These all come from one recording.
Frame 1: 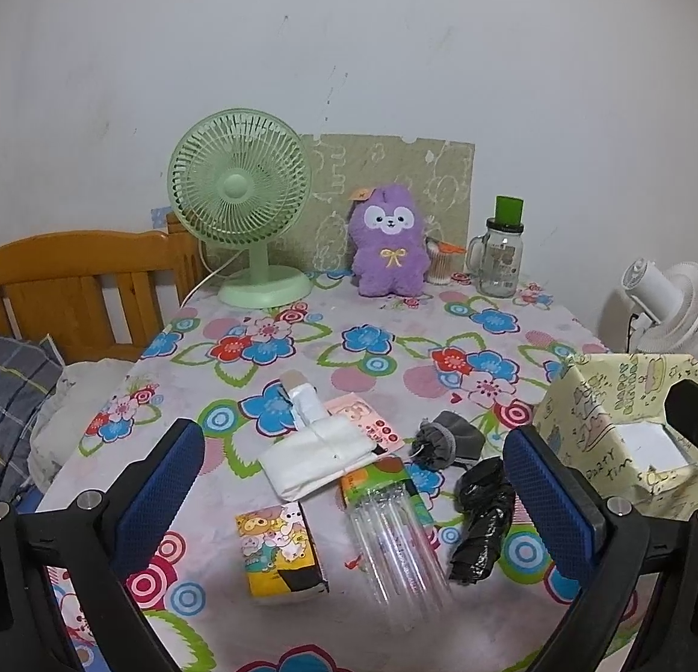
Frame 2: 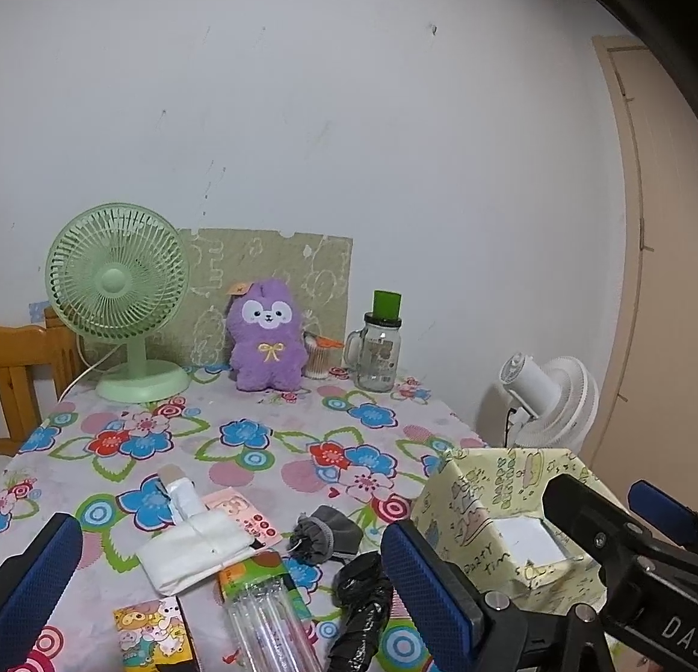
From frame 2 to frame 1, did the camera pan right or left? Left
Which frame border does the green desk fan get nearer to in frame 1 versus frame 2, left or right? Right
